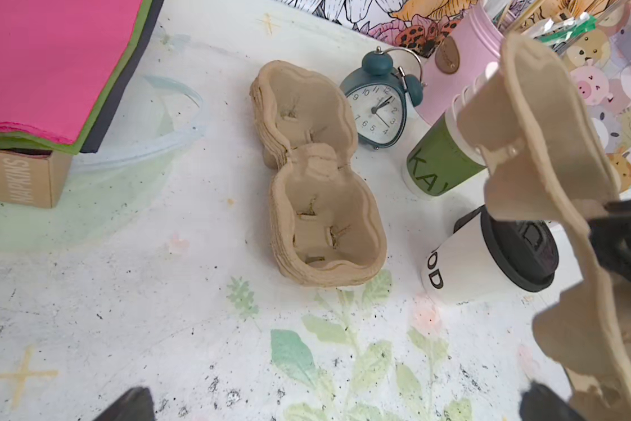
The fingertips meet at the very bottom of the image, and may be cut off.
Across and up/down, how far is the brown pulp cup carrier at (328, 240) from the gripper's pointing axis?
left by 0.007 meters; down by 0.107 meters
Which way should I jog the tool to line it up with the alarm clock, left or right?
right
